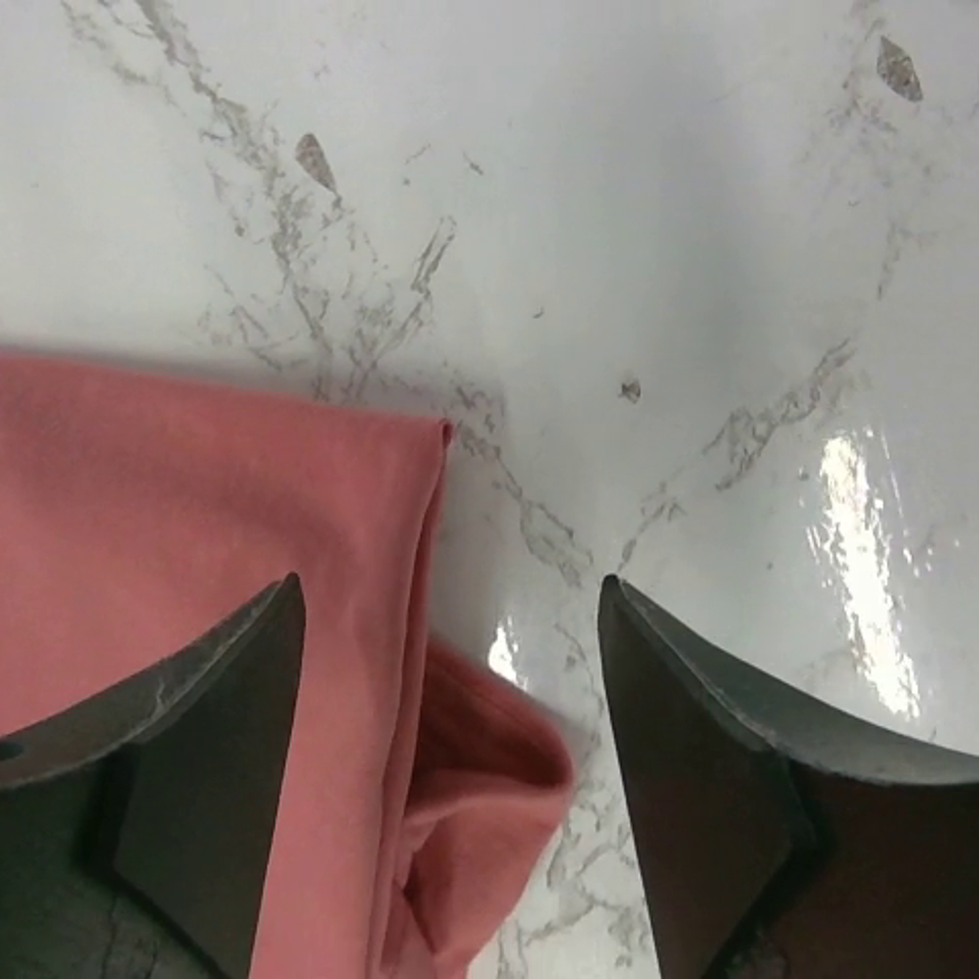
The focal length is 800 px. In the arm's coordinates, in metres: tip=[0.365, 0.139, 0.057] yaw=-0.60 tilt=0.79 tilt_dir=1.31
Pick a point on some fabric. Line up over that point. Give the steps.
Fabric: pixel (35, 525)
Going straight down, the gripper lands at: (513, 551)
Error right in the picture ≈ -0.118 m
Error up in the picture ≈ 0.005 m
Picture right, in the arm's axes = (cos(yaw), sin(yaw)) = (cos(-0.60), sin(-0.60)) = (0.825, -0.565)
Picture up, in the arm's axes = (-sin(yaw), cos(yaw)) = (0.565, 0.825)
Move = error right * picture right + error up * picture up = -0.118 * (0.825, -0.565) + 0.005 * (0.565, 0.825) = (-0.095, 0.071) m
New position = tip + move = (0.365, 0.139) + (-0.095, 0.071) = (0.270, 0.210) m
Distance to move = sqrt((-0.095)^2 + 0.071^2) = 0.119 m
Lined up already (within 0.02 m)? 0.119 >= 0.02, so no
